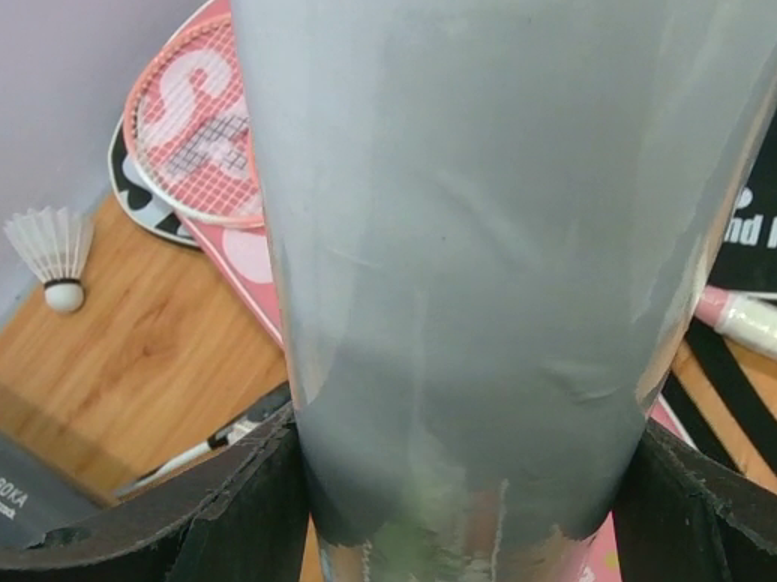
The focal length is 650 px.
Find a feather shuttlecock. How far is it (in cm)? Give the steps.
Position in the image: (50, 234)
Edge pixels: (48, 209), (48, 305)
Apparent size = 305 - 209 = 96 px
Real size ≈ 7.6 cm
Distance from the camera = focal length · real size / apparent size = 650 · 7.6 / 96 = 51.5 cm
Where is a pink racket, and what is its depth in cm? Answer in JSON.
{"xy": [186, 122], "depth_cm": 51.8}
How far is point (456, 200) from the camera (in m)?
0.067
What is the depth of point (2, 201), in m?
0.531
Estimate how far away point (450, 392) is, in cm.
8.5
